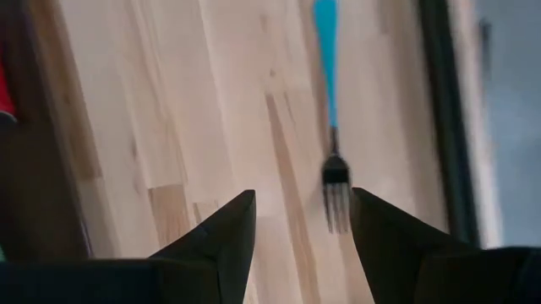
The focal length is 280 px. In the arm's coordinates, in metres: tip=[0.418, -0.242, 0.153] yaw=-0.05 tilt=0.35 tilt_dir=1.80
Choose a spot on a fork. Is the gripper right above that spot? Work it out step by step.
Fork: pixel (335, 170)
Where the gripper would land: (303, 170)
Gap right in the image: about 0.028 m
Gap up in the image: about 0.000 m
Image right, in the arm's axes = (cos(yaw), sin(yaw)) = (cos(-0.05), sin(-0.05)) = (0.999, -0.050)
Image up, in the arm's axes = (-sin(yaw), cos(yaw)) = (0.050, 0.999)
Move = gap right * image right + gap up * image up = 0.028 * (0.999, -0.050) + 0.000 * (0.050, 0.999) = (0.028, -0.001) m
New position = tip + move = (0.418, -0.242) + (0.028, -0.001) = (0.446, -0.243) m
Length of the move = sqrt(0.028^2 + (-0.001)^2) = 0.028 m
Lined up (within 0.02 m)? 0.028 >= 0.02, so no
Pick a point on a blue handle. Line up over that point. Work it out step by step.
Blue handle: pixel (324, 13)
Where the gripper would land: (303, 170)
Gap right in the image: about 0.017 m
Gap up in the image: about 0.138 m
Image right, in the arm's axes = (cos(yaw), sin(yaw)) = (cos(-0.05), sin(-0.05)) = (0.999, -0.050)
Image up, in the arm's axes = (-sin(yaw), cos(yaw)) = (0.050, 0.999)
Move = gap right * image right + gap up * image up = 0.017 * (0.999, -0.050) + 0.138 * (0.050, 0.999) = (0.024, 0.137) m
New position = tip + move = (0.418, -0.242) + (0.024, 0.137) = (0.442, -0.105) m
Length of the move = sqrt(0.024^2 + 0.137^2) = 0.139 m
Lined up to begin with (within 0.02 m)? 0.139 >= 0.02, so no
